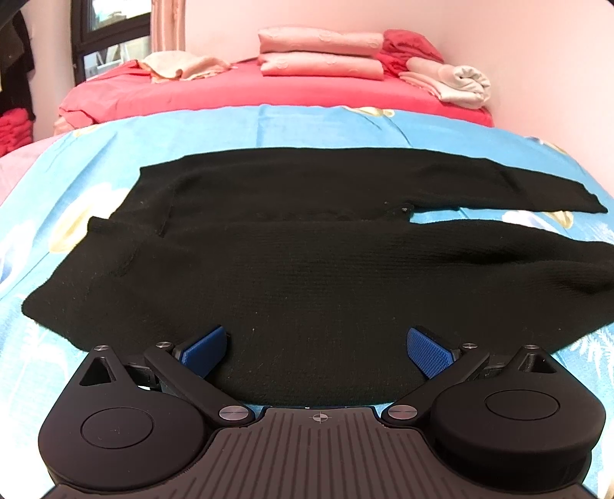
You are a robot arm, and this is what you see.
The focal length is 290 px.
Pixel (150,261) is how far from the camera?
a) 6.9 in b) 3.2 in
a

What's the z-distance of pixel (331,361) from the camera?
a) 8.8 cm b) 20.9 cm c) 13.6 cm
c

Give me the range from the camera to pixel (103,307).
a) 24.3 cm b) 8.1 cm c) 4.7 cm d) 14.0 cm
d

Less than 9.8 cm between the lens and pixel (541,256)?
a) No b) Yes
a

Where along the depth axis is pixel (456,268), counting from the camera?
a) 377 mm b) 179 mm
b

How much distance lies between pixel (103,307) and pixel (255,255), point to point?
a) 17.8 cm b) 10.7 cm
b

